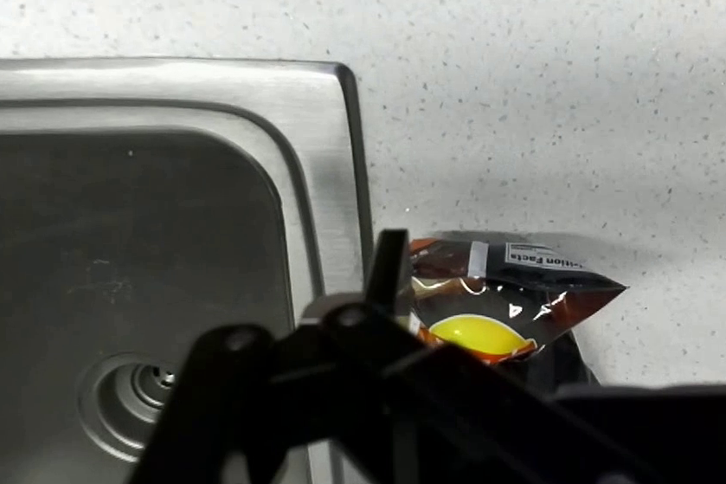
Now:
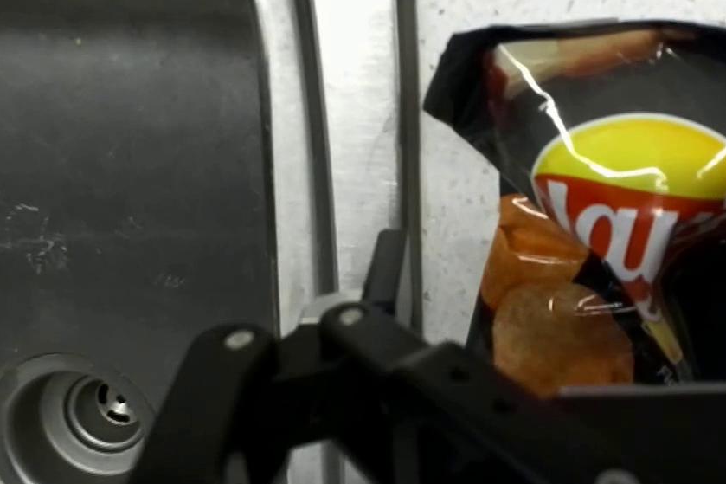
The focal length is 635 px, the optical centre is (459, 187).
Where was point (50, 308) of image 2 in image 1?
[123, 325]
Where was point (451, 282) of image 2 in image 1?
hidden
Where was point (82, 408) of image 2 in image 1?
[143, 380]
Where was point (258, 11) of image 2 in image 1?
[279, 209]
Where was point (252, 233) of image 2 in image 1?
[263, 275]
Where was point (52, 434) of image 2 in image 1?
[125, 400]
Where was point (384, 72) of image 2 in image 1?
[353, 242]
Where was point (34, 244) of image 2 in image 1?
[108, 285]
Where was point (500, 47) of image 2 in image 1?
[410, 275]
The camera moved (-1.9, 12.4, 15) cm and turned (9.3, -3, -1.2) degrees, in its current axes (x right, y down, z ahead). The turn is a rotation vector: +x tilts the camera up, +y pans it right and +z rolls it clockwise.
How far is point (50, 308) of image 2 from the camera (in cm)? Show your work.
Match in image 1: (123, 325)
Lens distortion: small
Without the rotation = (123, 325) rotated by (-9.3, 3, 1.2) degrees = (145, 426)
Disparity in y = 426 - 308 = 118 px
Pixels from centre = 426 - 187 = 239 px
Depth = (focal length * move down - pixels from centre * move ahead) / disparity = (635 * 12.4 - 239 * 15) / 118 = (7874 - 3585) / 118 = 4289 / 118 = 36.3 cm
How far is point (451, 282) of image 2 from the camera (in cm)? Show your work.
Match in image 1: hidden, so can't triangulate
Depth: about 21.8 cm
